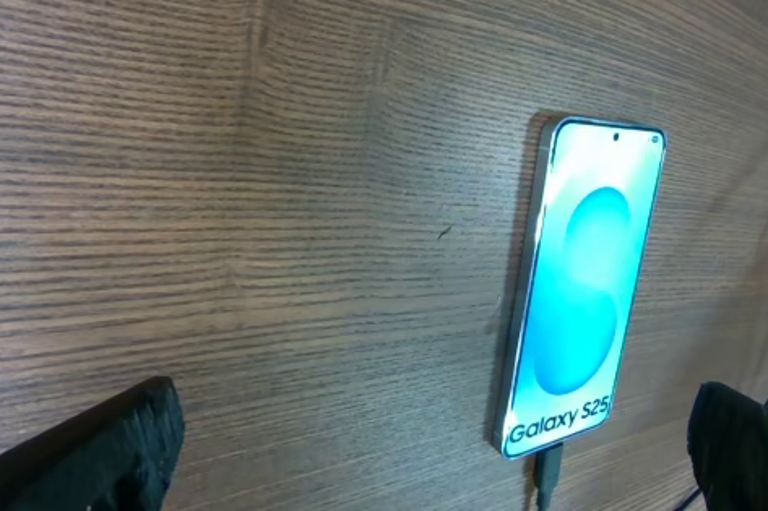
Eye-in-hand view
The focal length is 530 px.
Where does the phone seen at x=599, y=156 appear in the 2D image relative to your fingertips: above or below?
above
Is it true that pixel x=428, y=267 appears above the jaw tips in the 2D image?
yes
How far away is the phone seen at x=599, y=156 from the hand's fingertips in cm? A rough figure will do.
14 cm
